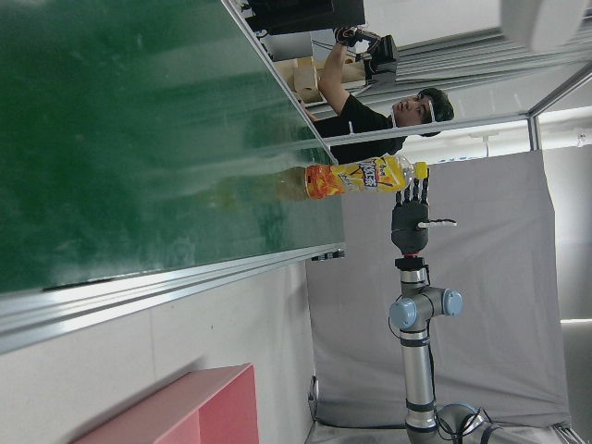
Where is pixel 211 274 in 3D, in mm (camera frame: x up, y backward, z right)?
(-40, -322, -65)

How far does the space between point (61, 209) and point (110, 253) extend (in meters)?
0.04

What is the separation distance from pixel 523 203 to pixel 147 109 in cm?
161.8

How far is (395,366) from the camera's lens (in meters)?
1.66

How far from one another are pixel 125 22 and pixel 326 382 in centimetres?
167.8

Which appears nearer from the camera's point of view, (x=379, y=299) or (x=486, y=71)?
(x=379, y=299)

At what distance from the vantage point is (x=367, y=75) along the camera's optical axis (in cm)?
214.6

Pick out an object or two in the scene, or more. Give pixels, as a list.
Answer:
- person [370,111]

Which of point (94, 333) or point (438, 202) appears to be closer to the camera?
point (94, 333)

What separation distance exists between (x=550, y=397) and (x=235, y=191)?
1657 millimetres

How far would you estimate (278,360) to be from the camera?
4.033 ft

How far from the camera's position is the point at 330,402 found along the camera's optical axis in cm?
168.3

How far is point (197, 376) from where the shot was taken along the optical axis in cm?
67.3

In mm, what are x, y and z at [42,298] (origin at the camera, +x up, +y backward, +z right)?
(-30, -166, -100)

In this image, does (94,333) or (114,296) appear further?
(94,333)

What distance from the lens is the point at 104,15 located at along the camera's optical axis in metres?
0.22

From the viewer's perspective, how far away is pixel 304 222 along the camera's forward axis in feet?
2.50

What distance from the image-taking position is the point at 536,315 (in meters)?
1.56
